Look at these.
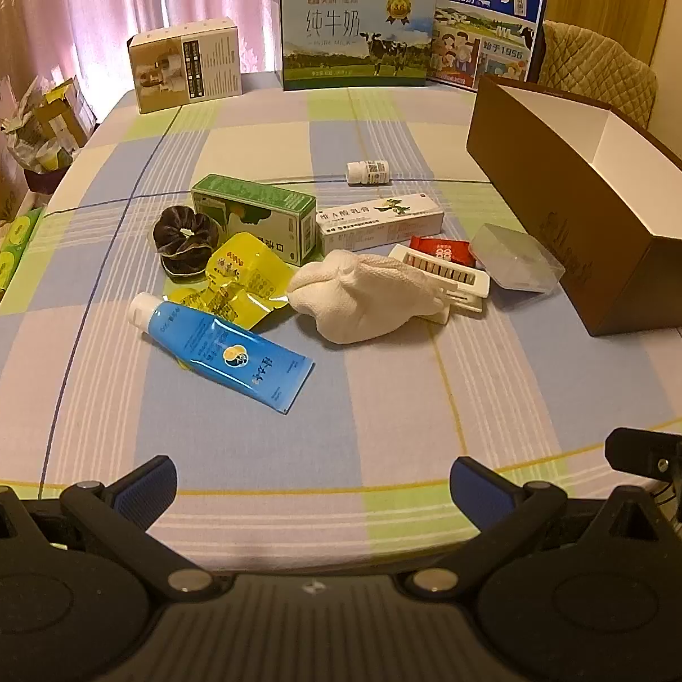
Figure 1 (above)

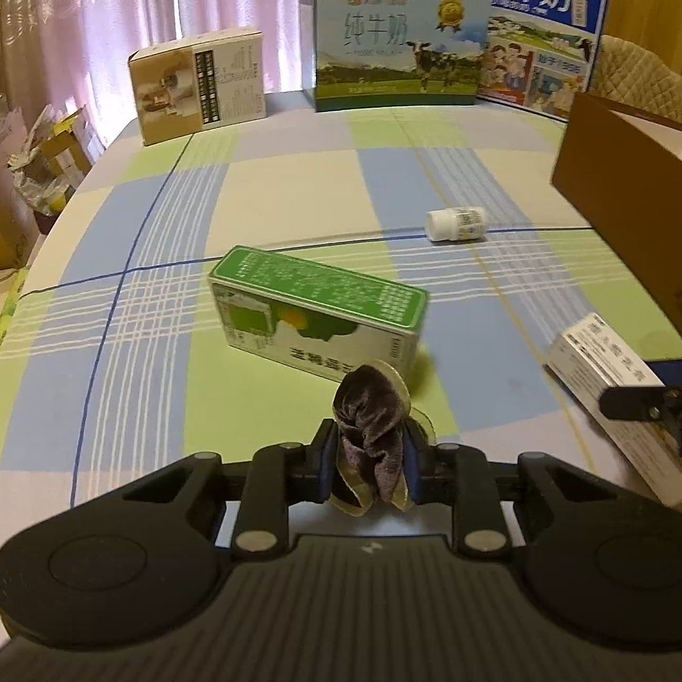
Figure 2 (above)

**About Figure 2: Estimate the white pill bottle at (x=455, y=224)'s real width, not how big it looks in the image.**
1.1 inches

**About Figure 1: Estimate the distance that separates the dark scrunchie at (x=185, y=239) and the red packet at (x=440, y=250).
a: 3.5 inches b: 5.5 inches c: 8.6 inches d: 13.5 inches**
c

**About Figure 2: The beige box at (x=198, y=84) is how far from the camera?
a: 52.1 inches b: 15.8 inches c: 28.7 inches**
b

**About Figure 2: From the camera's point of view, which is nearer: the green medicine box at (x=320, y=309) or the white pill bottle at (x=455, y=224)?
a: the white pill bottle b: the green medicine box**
b

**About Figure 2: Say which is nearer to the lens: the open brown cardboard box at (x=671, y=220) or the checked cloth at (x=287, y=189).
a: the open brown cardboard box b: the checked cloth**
a

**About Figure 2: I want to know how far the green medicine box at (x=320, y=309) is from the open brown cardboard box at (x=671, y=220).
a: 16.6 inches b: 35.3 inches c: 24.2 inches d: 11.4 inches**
d

